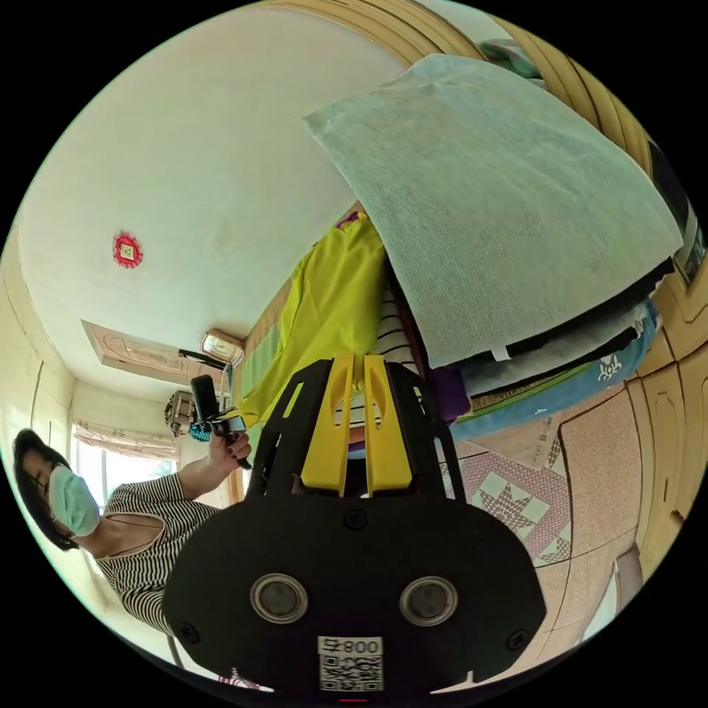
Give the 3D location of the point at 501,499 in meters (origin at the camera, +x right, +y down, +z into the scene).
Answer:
(0.554, 0.540, 0.579)

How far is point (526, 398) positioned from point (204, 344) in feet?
6.434

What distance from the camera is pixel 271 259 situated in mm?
1016

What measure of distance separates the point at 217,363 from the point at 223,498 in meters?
2.625

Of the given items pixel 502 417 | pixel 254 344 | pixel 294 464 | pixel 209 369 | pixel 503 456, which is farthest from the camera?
pixel 209 369

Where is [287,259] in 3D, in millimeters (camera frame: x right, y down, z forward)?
(-390, -558, 1040)

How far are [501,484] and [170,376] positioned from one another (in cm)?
330.7

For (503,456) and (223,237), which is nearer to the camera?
(503,456)

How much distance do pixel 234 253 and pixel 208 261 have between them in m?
0.170

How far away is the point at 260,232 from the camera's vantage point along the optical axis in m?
0.857

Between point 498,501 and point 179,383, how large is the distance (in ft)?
10.737

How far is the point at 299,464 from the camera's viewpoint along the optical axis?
63 millimetres

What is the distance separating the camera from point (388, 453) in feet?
0.223

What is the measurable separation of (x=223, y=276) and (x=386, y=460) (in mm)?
1358

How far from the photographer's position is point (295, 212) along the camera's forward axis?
808mm

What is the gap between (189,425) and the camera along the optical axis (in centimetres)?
221.9

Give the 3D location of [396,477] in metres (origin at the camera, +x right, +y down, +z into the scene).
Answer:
(0.012, 0.038, 0.061)

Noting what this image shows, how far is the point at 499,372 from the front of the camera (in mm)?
196

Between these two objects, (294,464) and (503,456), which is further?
(503,456)

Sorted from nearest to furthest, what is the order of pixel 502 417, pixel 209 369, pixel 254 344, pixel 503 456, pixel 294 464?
pixel 294 464
pixel 502 417
pixel 503 456
pixel 254 344
pixel 209 369

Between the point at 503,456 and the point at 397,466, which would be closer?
the point at 397,466

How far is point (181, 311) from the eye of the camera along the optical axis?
1155 mm

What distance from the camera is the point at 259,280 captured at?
112.8cm
